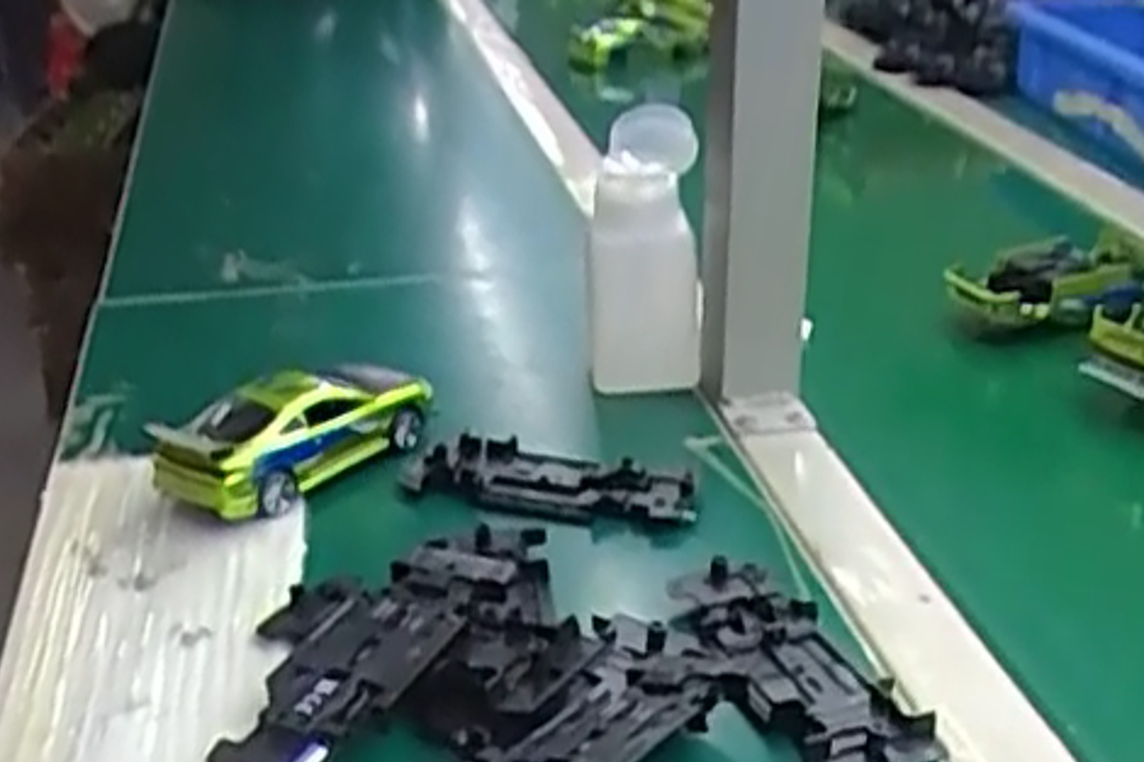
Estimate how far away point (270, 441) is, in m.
0.62
